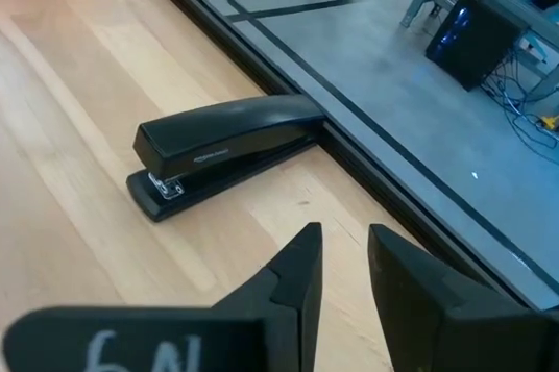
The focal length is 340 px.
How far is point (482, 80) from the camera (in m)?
2.46
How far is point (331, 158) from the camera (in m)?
0.30
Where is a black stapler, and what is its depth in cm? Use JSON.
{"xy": [204, 147], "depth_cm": 19.9}
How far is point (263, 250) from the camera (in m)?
0.23
